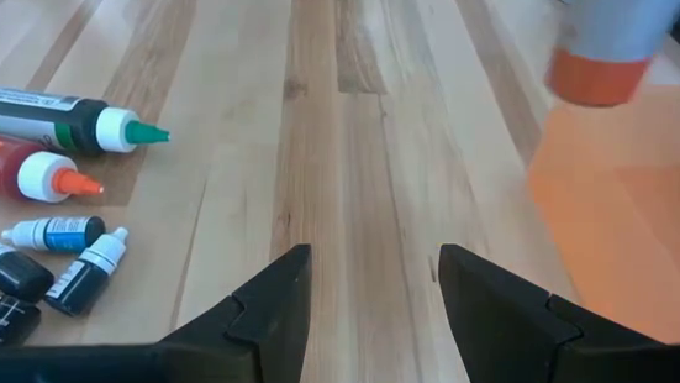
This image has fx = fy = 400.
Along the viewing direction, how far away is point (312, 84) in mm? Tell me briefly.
325 mm.
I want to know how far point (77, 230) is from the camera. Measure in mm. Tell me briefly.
Depth: 207 mm.
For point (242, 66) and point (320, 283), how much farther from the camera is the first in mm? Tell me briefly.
Roughly 112 mm farther from the camera.
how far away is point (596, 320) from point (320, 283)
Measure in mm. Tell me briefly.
About 167 mm.
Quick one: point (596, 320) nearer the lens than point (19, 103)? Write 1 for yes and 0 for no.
1
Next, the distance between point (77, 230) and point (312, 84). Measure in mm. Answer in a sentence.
My estimate is 196 mm.
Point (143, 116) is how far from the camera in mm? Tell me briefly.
Approximately 287 mm.
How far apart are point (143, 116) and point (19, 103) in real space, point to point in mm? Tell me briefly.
About 71 mm, straight-line.
